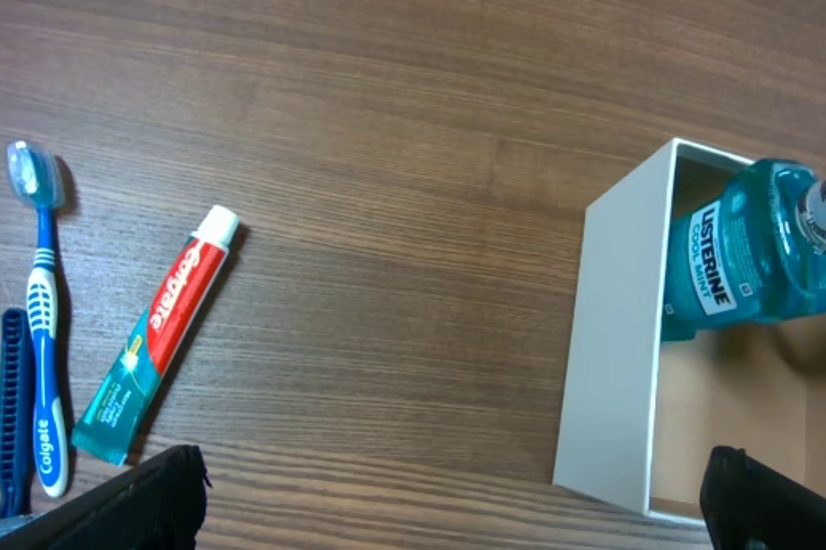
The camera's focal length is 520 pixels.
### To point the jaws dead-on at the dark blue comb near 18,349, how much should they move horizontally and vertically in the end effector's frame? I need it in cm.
In the end effector's frame, pointing the fingers straight at the dark blue comb near 18,349 calls for a shift of 22.5 cm left and 7.2 cm down.

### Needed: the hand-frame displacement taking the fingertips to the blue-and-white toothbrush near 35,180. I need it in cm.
Travel 22.5 cm left, 0.3 cm up and 20.1 cm forward.

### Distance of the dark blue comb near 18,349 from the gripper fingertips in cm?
Around 28.0 cm to the dark blue comb near 18,349.

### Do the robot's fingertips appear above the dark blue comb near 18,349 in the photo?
No.

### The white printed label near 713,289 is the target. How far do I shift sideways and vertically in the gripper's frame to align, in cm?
The sideways and vertical offset from the gripper's axis to the white printed label near 713,289 is 12.6 cm right and 3.9 cm down.

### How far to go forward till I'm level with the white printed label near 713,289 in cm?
The white printed label near 713,289: 15.6 cm.

